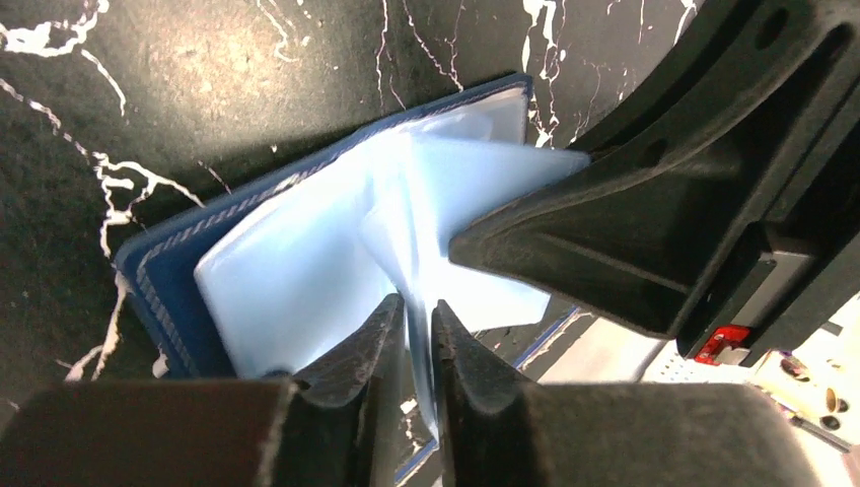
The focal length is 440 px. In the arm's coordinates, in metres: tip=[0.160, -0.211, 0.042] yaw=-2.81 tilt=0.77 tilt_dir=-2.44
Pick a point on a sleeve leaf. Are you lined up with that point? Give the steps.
Sleeve leaf: pixel (400, 229)
Going straight down, the gripper lands at: (388, 279)
Gap right in the picture ~ 0.006 m
Gap up in the picture ~ 0.019 m
Picture right, in the arm's axes = (cos(yaw), sin(yaw)) = (cos(-2.81), sin(-2.81)) = (-0.946, -0.326)
Picture up, in the arm's axes = (-sin(yaw), cos(yaw)) = (0.326, -0.946)
Move = gap right * picture right + gap up * picture up = 0.006 * (-0.946, -0.326) + 0.019 * (0.326, -0.946) = (0.001, -0.020) m
New position = tip + move = (0.160, -0.211) + (0.001, -0.020) = (0.161, -0.231) m
Length of the move = sqrt(0.001**2 + (-0.020)**2) = 0.02002 m
Lined up (within 0.02 m)? 0.02002 >= 0.02, so no
